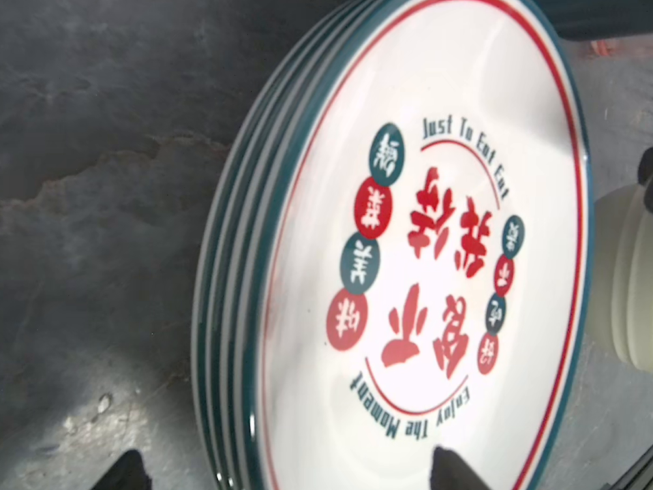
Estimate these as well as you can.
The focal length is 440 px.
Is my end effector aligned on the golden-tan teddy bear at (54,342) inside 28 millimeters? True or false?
I'd need a view that shows the golden-tan teddy bear, and this one doesn't.
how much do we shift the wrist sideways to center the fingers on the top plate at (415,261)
Right: 47 millimeters
